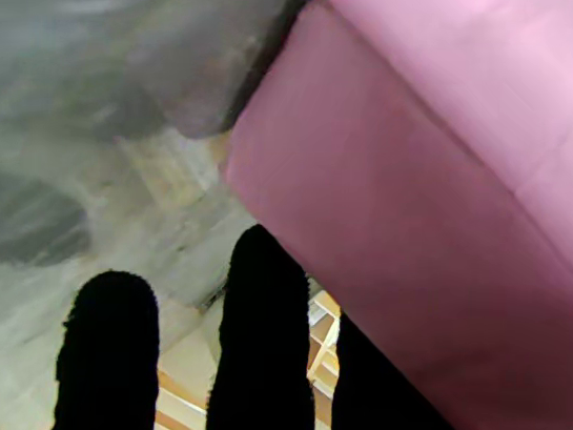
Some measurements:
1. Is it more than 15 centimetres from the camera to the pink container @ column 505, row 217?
no
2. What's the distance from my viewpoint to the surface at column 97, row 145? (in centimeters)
8.9 centimetres
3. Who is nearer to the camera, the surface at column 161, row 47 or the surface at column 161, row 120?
the surface at column 161, row 47
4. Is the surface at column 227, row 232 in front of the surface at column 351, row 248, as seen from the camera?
no
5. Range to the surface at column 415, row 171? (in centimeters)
7.3 centimetres
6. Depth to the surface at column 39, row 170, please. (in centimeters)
8.4 centimetres
